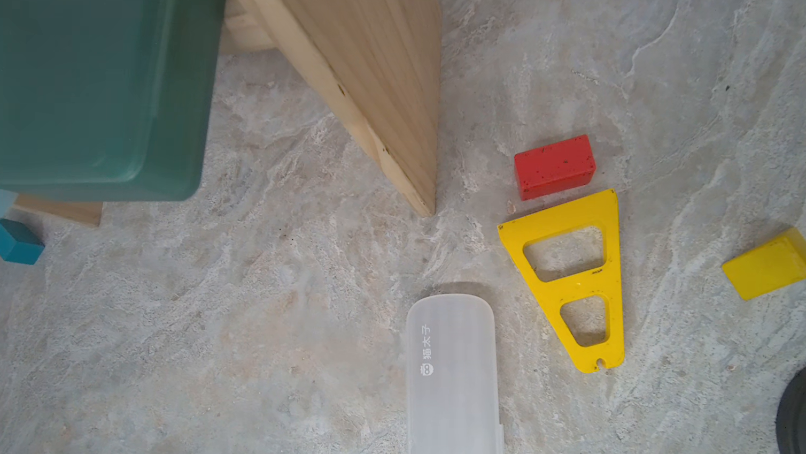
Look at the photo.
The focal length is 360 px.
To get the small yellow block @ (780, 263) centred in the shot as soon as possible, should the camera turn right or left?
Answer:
right
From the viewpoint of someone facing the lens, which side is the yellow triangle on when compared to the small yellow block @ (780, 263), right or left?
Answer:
right
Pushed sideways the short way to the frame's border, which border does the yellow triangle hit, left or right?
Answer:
right
